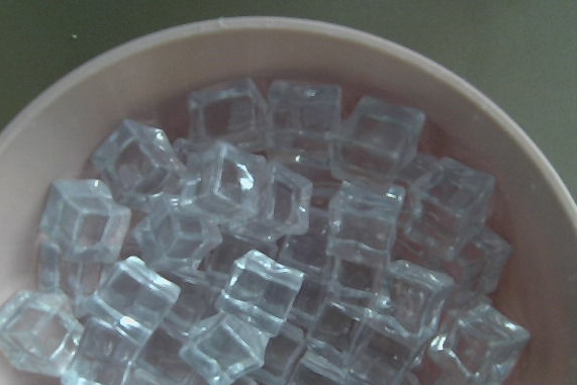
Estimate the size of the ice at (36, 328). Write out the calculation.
Real size: about 3.0 cm
Edge pixels: (11, 298), (67, 364)
Size in the image = sqrt((67 - 11)^2 + (364 - 298)^2) = 87 px
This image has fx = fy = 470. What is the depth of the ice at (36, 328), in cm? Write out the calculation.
Depth = focal length * real size / size in the image = 470 * 3.0 / 87 = 16.2 cm
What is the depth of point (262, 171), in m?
0.16
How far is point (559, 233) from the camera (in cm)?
13.5
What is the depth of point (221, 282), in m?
0.18
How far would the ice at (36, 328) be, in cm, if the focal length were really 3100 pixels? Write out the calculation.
Depth = focal length * real size / size in the image = 3100 * 3.0 / 87 = 106.9 cm
